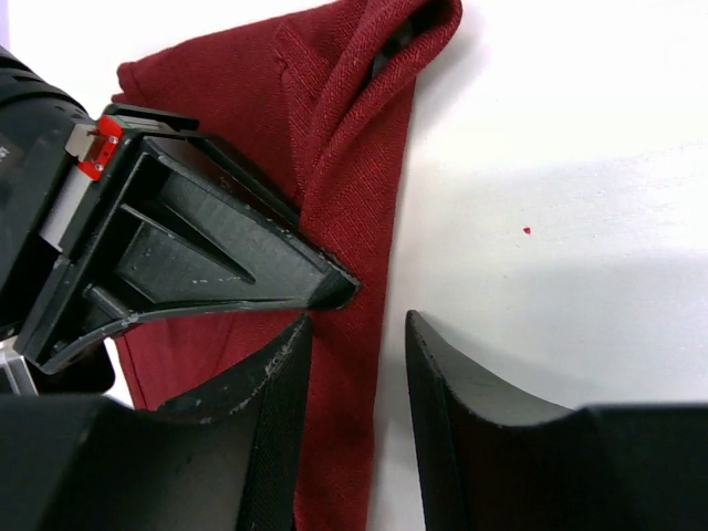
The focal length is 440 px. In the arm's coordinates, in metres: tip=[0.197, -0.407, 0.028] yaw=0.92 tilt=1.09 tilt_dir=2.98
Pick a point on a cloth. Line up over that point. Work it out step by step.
Cloth: pixel (321, 107)
Where the gripper would land: (375, 319)
Gap right in the image ≈ 0.006 m, ignoring height (the point only appears left of the landing spot because of the viewpoint)
Gap up in the image ≈ 0.067 m
Image right, in the arm's axes = (cos(yaw), sin(yaw)) = (cos(0.92), sin(0.92)) = (0.606, 0.796)
Image up, in the arm's axes = (-sin(yaw), cos(yaw)) = (-0.796, 0.606)
Move = gap right × image right + gap up × image up = 0.006 × (0.606, 0.796) + 0.067 × (-0.796, 0.606) = (-0.050, 0.045) m
Target = tip + move = (0.197, -0.407) + (-0.050, 0.045) = (0.147, -0.362) m
Length of the move = √((-0.050)² + 0.045²) = 0.067 m
Already lined up (within 0.02 m)? 0.067 ≥ 0.02, so no
